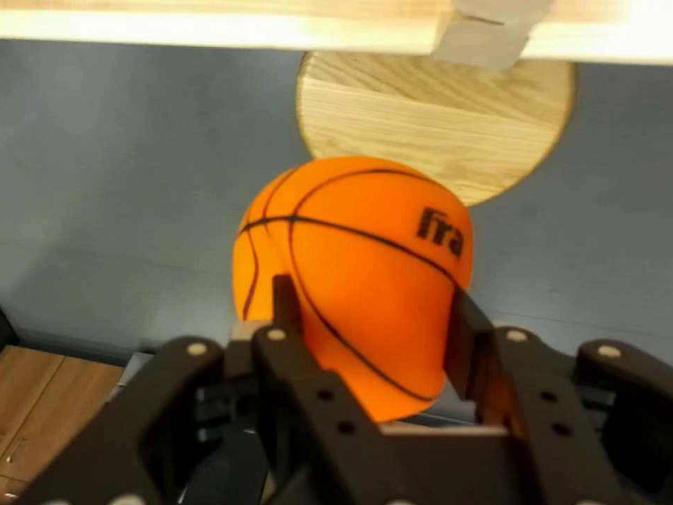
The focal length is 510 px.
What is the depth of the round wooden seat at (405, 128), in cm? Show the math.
Physical span ≈ 33.1 cm
Edge pixels: (298, 124), (560, 135)
Apparent span = sqrt((560 - 298)^2 + (135 - 124)^2) = 262 px
Depth = focal length * physical span / apparent span = 510 * 33.1 / 262 = 64.4 cm
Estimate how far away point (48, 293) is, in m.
2.445
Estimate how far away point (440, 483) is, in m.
0.083
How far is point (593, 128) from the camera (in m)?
1.293
